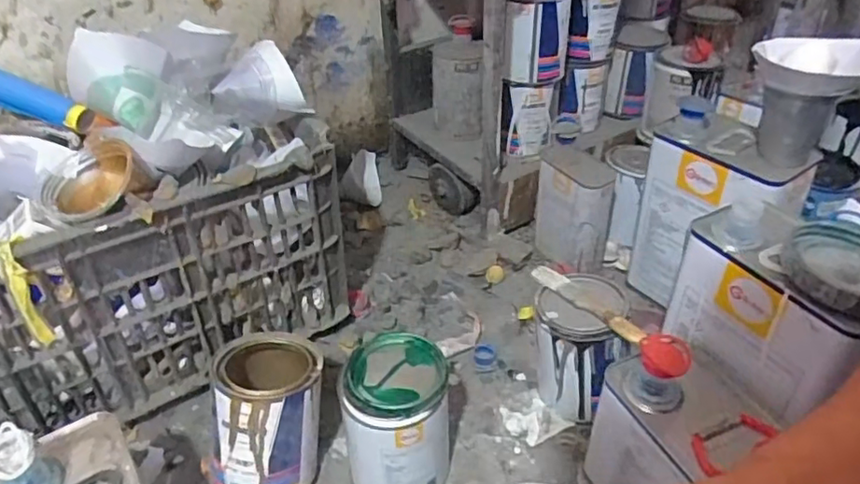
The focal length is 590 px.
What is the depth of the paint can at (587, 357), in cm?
67.5
